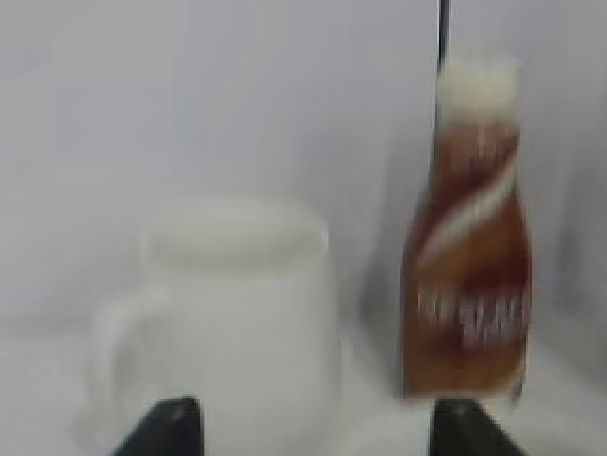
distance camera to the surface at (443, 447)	105 millimetres
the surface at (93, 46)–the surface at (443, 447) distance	369 millimetres
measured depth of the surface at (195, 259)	420 millimetres
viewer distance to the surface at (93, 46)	438 millimetres
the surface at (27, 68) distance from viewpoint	439 millimetres
